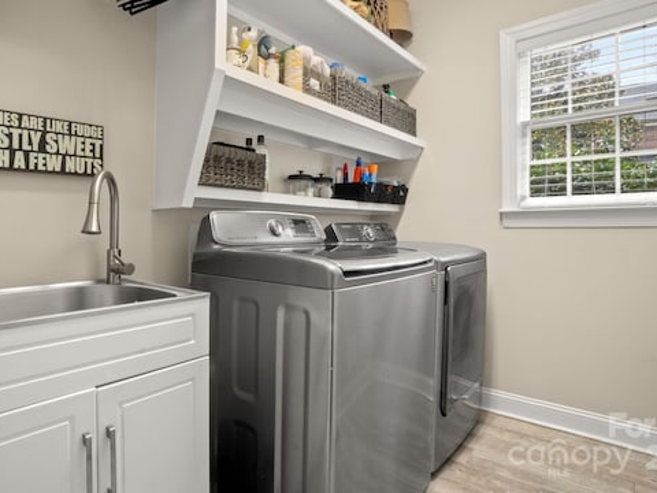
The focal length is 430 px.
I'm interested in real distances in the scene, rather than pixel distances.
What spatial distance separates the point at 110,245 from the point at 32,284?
0.89 feet

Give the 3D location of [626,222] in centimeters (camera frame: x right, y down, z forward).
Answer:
(155, -12, 230)

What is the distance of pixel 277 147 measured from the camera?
2298 mm

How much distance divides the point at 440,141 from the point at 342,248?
1.36 m

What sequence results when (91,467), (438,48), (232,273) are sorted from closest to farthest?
(91,467), (232,273), (438,48)

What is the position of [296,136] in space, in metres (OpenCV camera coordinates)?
(-0.18, -0.60, 2.35)

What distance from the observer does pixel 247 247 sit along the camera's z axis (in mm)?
1745

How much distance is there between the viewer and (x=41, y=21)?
141 cm

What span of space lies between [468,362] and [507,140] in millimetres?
1314

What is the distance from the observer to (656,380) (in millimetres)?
2269

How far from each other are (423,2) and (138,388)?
2.93m

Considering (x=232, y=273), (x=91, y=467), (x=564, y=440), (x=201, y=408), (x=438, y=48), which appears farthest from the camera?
(x=438, y=48)

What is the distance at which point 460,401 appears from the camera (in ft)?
7.16

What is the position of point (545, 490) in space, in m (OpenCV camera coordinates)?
(0.94, 1.06, 1.91)

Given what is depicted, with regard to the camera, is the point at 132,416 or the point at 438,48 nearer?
the point at 132,416

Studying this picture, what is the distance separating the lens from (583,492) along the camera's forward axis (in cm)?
191

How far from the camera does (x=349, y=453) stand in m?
1.43

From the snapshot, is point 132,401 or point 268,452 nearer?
point 132,401

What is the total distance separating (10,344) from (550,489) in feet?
6.97

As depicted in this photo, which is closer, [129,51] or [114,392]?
[114,392]

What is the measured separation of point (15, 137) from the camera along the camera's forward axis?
1.34 m

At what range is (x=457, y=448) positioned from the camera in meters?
2.24

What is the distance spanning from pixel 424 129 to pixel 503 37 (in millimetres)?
678
